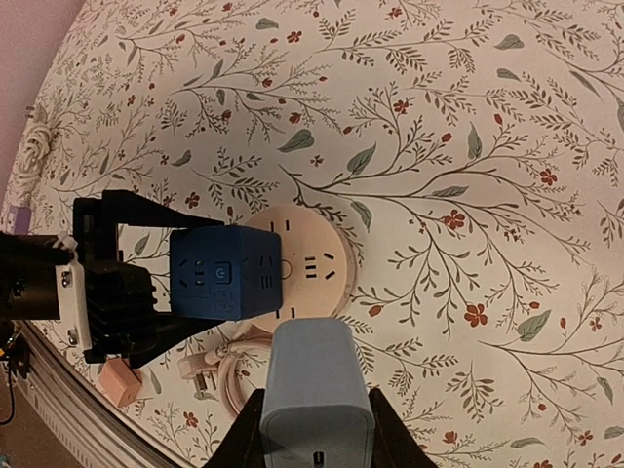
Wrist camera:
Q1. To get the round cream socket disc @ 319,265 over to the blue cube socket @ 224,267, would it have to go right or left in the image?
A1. Left.

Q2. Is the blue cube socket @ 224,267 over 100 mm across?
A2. No.

